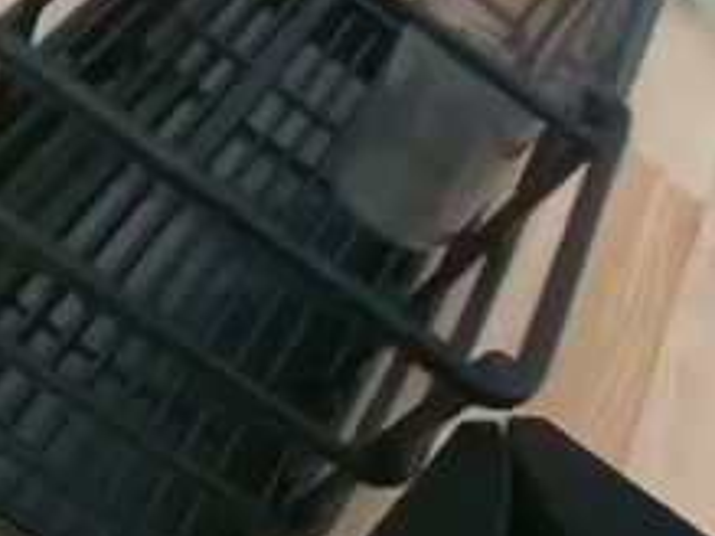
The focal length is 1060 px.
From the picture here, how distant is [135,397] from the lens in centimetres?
18.9

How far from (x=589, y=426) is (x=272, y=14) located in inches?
4.83

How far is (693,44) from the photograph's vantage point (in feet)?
1.12

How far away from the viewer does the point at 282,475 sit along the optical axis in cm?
19.2

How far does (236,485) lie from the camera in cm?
18.7

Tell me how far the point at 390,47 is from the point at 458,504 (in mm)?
201

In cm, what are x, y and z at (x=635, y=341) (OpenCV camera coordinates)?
(6.9, 1.8, 25.9)

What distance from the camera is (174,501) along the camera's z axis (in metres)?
0.18

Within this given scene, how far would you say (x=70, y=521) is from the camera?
0.564 ft

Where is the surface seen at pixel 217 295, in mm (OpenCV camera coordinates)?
(-27, 5, 209)

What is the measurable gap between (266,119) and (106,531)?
10.3 cm

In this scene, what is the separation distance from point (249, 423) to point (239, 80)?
0.277ft

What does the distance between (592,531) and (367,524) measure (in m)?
0.13

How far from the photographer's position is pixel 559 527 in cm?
7.9

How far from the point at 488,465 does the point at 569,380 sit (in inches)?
6.14

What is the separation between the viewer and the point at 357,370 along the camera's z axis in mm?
214

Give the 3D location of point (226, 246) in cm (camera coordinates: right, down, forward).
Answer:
(-2.6, -0.4, 21.5)

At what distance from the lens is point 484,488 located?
0.282 ft
